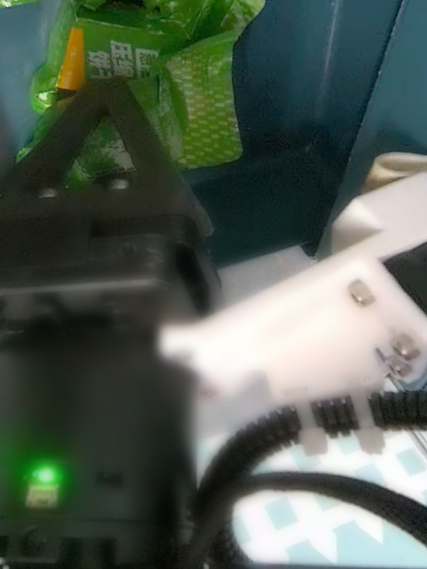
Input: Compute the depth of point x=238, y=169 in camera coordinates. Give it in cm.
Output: Around 30.5 cm.
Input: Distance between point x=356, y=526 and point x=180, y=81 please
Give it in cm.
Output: ~67.0 cm
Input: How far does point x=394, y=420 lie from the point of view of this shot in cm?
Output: Its depth is about 13.7 cm.
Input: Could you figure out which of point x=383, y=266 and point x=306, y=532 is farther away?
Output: Point x=306, y=532 is the more distant one.
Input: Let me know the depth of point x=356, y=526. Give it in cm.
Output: Depth: 73.6 cm.
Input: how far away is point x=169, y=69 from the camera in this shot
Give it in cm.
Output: Approximately 19.9 cm.
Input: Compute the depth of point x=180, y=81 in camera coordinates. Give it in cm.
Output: 20.2 cm, roughly.
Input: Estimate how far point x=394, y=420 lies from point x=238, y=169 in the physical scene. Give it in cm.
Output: My estimate is 19.6 cm.
